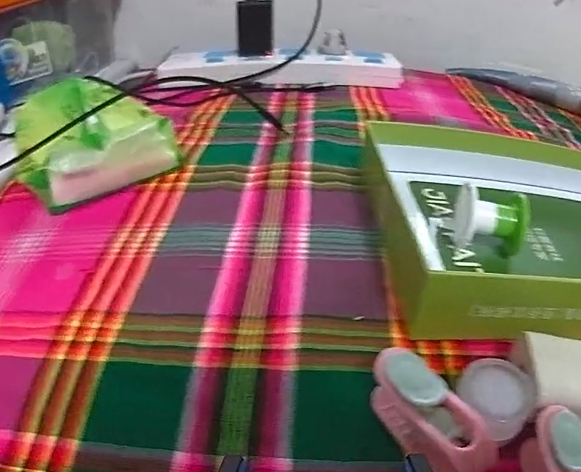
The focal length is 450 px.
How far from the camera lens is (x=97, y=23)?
565mm

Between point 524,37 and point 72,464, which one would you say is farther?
point 524,37

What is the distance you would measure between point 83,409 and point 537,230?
0.818 ft

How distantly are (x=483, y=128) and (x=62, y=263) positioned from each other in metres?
0.34

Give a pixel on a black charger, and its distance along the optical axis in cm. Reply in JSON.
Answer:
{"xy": [255, 25], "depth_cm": 44.4}

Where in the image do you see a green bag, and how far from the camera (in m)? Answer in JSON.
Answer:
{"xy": [95, 139], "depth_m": 0.247}

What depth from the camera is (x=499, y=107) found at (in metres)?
0.45

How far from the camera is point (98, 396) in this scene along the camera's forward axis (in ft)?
0.49

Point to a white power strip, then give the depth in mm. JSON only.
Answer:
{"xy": [358, 73], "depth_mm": 451}

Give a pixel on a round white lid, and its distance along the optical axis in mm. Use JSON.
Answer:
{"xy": [496, 399], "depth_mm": 128}

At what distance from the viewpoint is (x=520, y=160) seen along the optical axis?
275 mm

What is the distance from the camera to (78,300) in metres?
0.19

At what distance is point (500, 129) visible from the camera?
0.38m

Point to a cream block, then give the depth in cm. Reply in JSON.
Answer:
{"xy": [569, 377], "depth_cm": 13.1}

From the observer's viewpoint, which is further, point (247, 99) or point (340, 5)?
point (340, 5)

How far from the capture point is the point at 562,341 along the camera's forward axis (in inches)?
5.68

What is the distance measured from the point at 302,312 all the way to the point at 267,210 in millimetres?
81

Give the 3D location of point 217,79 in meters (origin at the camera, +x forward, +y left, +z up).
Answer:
(0.452, 0.076, 0.166)

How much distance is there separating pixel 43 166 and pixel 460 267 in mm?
237

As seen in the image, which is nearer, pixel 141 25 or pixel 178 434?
pixel 178 434

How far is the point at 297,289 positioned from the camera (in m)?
0.20

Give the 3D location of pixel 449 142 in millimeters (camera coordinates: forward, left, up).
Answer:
(271, -98, 63)
